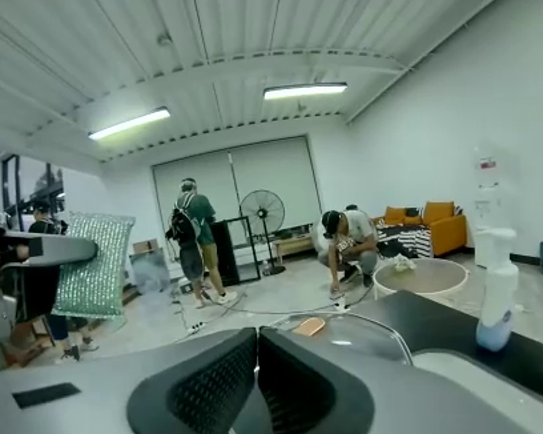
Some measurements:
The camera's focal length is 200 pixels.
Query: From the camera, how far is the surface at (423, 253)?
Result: approximately 2180 millimeters
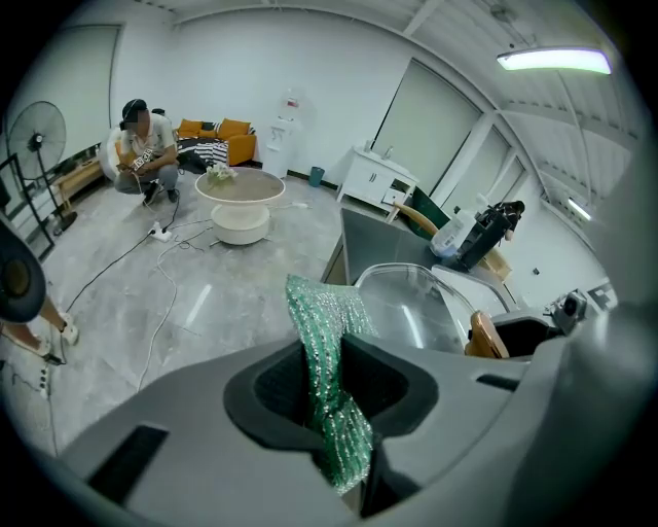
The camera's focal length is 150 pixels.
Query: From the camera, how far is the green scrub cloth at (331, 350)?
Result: approximately 78 millimeters
